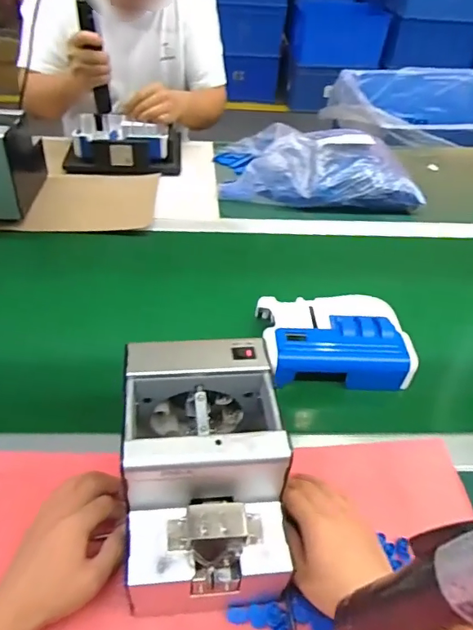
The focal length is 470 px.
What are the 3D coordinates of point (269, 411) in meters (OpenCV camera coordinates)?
(0.027, 0.078, 0.383)

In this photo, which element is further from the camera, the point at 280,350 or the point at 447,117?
the point at 447,117

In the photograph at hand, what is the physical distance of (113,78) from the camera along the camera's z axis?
3.574 feet

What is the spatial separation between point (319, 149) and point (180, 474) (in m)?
0.727

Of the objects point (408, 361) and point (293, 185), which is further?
point (293, 185)

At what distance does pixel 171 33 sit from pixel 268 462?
107.5cm

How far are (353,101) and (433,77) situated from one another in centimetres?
38.7

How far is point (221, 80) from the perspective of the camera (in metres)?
1.162

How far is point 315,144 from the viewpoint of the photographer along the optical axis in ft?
3.001

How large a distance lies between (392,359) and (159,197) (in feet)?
1.723

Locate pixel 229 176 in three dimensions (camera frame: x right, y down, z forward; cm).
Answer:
(-1.6, -28.9, 99.2)

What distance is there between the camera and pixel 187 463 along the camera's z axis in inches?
13.17

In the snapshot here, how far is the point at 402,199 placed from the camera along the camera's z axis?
882 millimetres

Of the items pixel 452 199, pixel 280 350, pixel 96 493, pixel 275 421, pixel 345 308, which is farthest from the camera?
pixel 452 199

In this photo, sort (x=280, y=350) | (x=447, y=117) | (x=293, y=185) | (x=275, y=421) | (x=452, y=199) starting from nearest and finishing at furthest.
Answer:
1. (x=275, y=421)
2. (x=280, y=350)
3. (x=293, y=185)
4. (x=452, y=199)
5. (x=447, y=117)

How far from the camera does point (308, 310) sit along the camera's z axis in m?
0.634

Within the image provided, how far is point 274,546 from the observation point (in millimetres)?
359

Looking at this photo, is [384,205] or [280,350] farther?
[384,205]

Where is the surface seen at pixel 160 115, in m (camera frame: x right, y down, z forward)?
(-0.150, -0.392, 0.926)

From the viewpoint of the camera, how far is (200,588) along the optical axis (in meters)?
0.348

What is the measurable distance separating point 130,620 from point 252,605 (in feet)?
0.324

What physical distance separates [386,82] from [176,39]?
747mm

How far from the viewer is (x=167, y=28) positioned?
1.080m
